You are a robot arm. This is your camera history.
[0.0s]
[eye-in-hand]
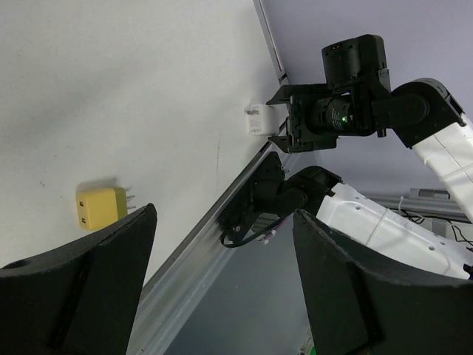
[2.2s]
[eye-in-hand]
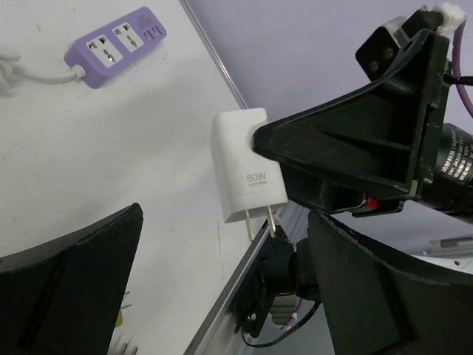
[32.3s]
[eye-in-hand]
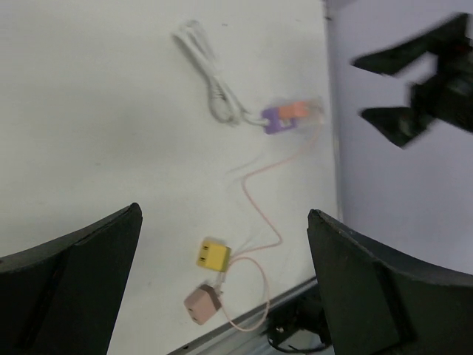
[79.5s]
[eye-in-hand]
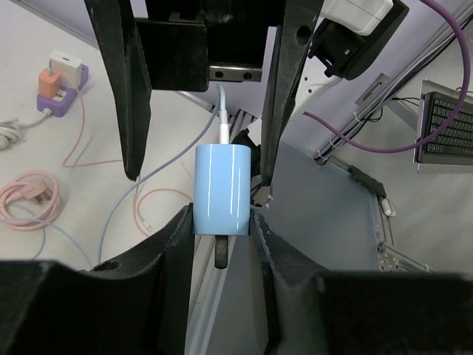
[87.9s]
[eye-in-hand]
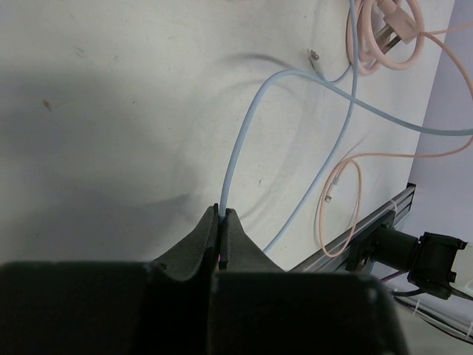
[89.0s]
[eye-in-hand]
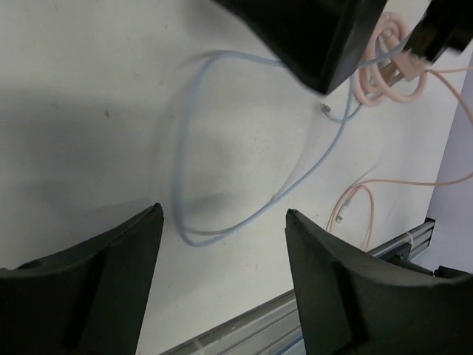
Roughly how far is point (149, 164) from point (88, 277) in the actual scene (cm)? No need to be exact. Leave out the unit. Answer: 10
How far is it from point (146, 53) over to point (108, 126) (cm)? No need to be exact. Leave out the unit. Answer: 4
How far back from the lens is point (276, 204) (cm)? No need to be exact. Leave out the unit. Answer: 26
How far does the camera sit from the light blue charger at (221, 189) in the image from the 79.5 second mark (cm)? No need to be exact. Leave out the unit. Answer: 13
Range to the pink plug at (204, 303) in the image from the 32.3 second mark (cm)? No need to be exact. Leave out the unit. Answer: 44
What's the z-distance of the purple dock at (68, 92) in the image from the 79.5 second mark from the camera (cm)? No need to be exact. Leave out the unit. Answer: 60
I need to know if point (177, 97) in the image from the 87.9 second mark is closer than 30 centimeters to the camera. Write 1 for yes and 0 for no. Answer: 1
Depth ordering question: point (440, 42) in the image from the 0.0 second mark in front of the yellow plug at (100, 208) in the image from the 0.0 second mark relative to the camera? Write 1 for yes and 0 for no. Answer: 0
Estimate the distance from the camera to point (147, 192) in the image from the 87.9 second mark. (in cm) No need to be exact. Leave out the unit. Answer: 15
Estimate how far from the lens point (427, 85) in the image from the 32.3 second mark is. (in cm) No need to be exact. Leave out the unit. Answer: 33
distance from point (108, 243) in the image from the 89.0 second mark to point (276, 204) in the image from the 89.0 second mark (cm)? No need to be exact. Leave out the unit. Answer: 18
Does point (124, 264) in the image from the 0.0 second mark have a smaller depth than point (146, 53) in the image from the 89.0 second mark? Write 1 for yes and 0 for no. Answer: 1
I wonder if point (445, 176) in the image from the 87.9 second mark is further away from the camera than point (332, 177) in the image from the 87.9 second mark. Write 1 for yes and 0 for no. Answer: 1
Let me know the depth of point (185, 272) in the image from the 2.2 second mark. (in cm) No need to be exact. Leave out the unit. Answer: 38
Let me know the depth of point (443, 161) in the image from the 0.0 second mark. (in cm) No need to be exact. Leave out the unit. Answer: 32
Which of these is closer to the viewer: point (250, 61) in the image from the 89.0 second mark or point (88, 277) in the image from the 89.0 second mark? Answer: point (88, 277) in the image from the 89.0 second mark
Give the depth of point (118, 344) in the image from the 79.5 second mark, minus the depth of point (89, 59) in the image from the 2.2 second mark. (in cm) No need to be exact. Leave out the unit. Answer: -27
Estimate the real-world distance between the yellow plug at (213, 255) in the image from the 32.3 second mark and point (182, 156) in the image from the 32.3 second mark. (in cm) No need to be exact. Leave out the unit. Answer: 16
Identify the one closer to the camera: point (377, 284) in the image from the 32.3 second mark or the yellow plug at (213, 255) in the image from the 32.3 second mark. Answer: point (377, 284) in the image from the 32.3 second mark
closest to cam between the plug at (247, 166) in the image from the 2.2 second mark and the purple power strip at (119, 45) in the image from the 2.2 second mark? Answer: plug
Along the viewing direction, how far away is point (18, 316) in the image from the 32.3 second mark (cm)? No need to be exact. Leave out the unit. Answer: 7
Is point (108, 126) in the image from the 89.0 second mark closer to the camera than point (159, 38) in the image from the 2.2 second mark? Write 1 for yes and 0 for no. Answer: 1
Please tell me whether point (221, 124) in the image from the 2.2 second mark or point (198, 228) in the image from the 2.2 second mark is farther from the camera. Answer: point (198, 228) in the image from the 2.2 second mark
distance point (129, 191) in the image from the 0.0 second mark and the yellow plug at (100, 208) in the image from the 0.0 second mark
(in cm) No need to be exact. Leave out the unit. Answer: 6
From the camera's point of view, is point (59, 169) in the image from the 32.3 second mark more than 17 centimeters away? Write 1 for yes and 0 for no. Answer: 1
